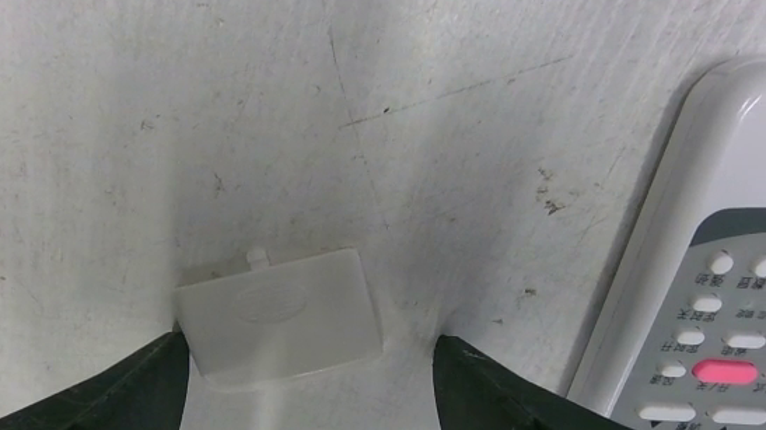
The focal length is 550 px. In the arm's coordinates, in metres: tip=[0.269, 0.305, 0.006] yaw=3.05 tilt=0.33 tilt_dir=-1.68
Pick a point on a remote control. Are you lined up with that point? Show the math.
Remote control: pixel (700, 338)
Spot straight below the gripper: (308, 347)
Error right in the image ≈ 0.089 m
Error up in the image ≈ 0.018 m
Image right, in the arm's axes = (cos(yaw), sin(yaw)) = (cos(3.05), sin(3.05)) = (-0.996, 0.091)
Image up, in the arm's axes = (-sin(yaw), cos(yaw)) = (-0.091, -0.996)
Move = error right × image right + error up × image up = 0.089 × (-0.996, 0.091) + 0.018 × (-0.091, -0.996) = (-0.090, -0.010) m
Target = tip + move = (0.269, 0.305) + (-0.090, -0.010) = (0.179, 0.295) m
Length of the move = √((-0.090)² + (-0.010)²) = 0.091 m
Lined up (within 0.02 m)? 0.091 ≥ 0.02, so no
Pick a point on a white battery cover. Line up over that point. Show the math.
White battery cover: pixel (283, 317)
Spot straight below the gripper: (308, 347)
Error right in the image ≈ -0.007 m
Error up in the image ≈ 0.009 m
Image right, in the arm's axes = (cos(yaw), sin(yaw)) = (cos(3.05), sin(3.05)) = (-0.996, 0.091)
Image up, in the arm's axes = (-sin(yaw), cos(yaw)) = (-0.091, -0.996)
Move = error right × image right + error up × image up = -0.007 × (-0.996, 0.091) + 0.009 × (-0.091, -0.996) = (0.006, -0.010) m
Target = tip + move = (0.269, 0.305) + (0.006, -0.010) = (0.275, 0.295) m
Length of the move = √(0.006² + (-0.010)²) = 0.012 m
Lined up already (within 0.02 m)? 0.012 < 0.02, so yes
